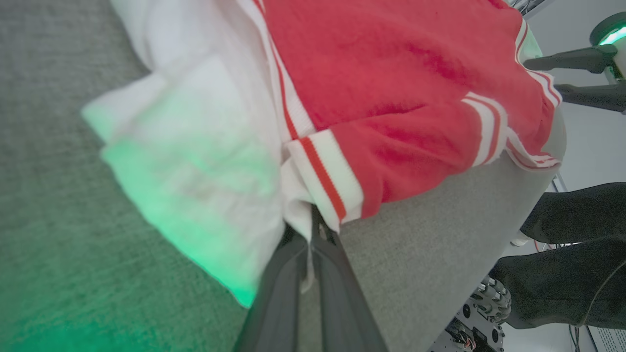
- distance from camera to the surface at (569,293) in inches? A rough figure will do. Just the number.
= 18
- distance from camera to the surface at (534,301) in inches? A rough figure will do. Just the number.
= 19
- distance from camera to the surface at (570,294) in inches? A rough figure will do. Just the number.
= 18
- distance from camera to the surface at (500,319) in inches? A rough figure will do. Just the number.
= 17
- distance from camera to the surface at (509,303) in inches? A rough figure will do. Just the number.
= 18
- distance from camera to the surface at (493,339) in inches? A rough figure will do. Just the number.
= 16
